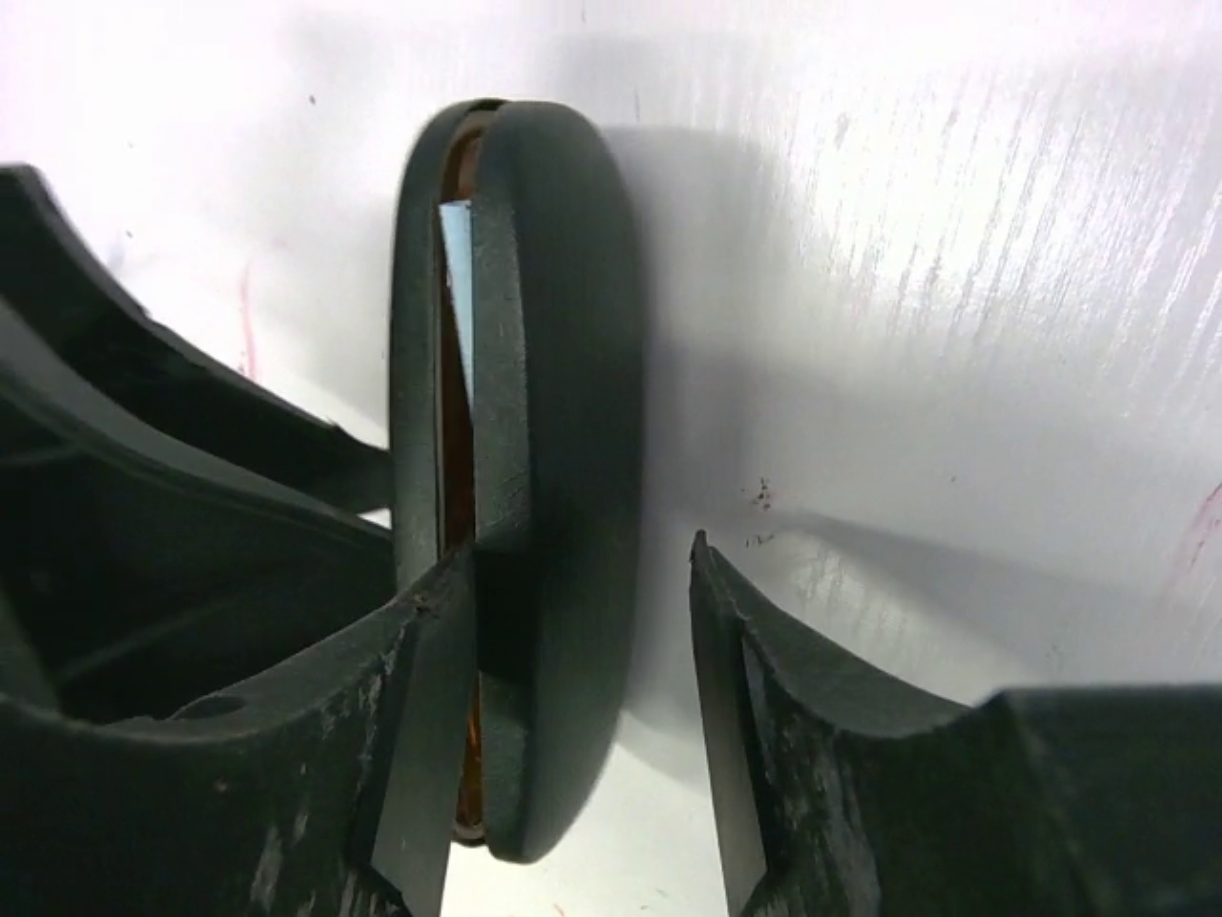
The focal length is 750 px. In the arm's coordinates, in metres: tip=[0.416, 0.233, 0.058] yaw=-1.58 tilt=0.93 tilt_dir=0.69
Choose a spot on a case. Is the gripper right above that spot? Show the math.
Case: at (554, 383)
Where the gripper would land: (585, 561)
Gap right in the image ≈ 0.000 m
Gap up in the image ≈ 0.036 m
Image right, in the arm's axes = (cos(yaw), sin(yaw)) = (cos(-1.58), sin(-1.58)) = (-0.009, -1.000)
Image up, in the arm's axes = (-sin(yaw), cos(yaw)) = (1.000, -0.009)
Move = gap right × image right + gap up × image up = 0.000 × (-0.009, -1.000) + 0.036 × (1.000, -0.009) = (0.036, 0.000) m
Target = tip + move = (0.416, 0.233) + (0.036, 0.000) = (0.452, 0.233) m
Length of the move = √(0.036² + 0.000²) = 0.036 m
Lined up (within 0.02 m)? 0.036 ≥ 0.02, so no
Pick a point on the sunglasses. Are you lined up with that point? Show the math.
Sunglasses: at (461, 459)
Where the gripper would land: (585, 561)
Gap right in the image ≈ -0.017 m
Gap up in the image ≈ 0.021 m
Image right, in the arm's axes = (cos(yaw), sin(yaw)) = (cos(-1.58), sin(-1.58)) = (-0.009, -1.000)
Image up, in the arm's axes = (-sin(yaw), cos(yaw)) = (1.000, -0.009)
Move = gap right × image right + gap up × image up = -0.017 × (-0.009, -1.000) + 0.021 × (1.000, -0.009) = (0.021, 0.017) m
Target = tip + move = (0.416, 0.233) + (0.021, 0.017) = (0.437, 0.250) m
Length of the move = √(0.021² + 0.017²) = 0.027 m
Lined up (within 0.02 m)? 0.027 ≥ 0.02, so no
